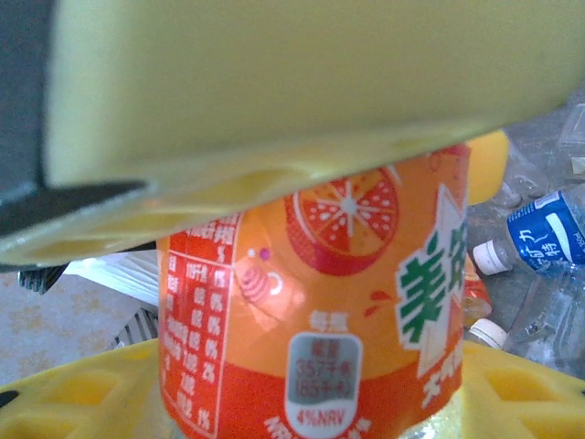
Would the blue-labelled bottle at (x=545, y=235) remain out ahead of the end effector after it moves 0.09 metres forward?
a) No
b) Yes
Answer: b) Yes
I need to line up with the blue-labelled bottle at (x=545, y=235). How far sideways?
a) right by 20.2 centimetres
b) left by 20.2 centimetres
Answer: a) right by 20.2 centimetres
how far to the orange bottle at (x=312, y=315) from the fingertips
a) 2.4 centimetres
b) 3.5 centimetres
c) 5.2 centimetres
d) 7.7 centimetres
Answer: c) 5.2 centimetres
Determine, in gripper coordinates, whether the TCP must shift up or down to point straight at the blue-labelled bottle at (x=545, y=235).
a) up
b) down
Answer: b) down
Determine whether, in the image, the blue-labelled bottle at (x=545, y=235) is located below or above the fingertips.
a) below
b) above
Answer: b) above
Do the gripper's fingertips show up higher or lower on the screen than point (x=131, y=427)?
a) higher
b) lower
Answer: a) higher
